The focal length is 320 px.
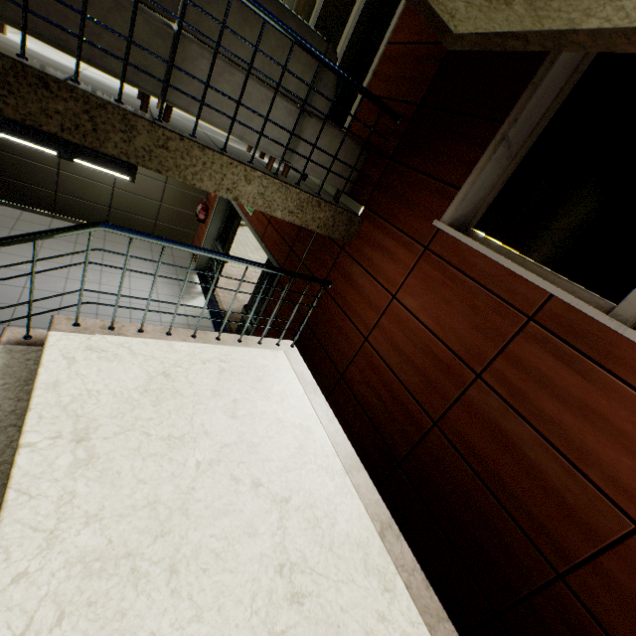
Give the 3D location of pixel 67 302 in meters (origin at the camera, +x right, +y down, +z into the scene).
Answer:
(-4.18, -0.26, 5.30)

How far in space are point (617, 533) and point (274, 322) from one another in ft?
12.5

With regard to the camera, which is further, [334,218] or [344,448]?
[334,218]

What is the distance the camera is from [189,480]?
2.09 m

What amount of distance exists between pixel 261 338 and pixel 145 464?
73.3 inches

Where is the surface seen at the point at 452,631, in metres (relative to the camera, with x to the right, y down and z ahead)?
(0.88, 2.05, 2.07)

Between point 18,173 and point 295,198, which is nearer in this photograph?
point 295,198

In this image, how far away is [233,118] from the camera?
2.55 m

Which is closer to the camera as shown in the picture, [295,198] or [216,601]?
[216,601]

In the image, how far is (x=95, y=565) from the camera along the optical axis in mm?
1557

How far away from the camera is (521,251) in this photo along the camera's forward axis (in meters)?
2.25

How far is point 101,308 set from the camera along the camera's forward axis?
18.2ft

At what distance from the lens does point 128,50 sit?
2.08m

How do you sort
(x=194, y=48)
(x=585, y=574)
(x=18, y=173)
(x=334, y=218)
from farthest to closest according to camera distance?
(x=18, y=173), (x=334, y=218), (x=194, y=48), (x=585, y=574)

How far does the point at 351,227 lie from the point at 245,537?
2.80 m

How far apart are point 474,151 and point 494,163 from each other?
7.7 inches

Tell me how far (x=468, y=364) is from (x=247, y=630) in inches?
79.1

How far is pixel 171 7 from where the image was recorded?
2.12 meters

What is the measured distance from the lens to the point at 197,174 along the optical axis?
244cm

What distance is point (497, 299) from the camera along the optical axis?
2162 mm

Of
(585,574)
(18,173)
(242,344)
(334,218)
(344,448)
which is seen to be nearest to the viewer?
(585,574)

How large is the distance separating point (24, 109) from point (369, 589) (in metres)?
3.61

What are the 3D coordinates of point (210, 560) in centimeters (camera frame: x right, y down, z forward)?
(-61, 136, 179)
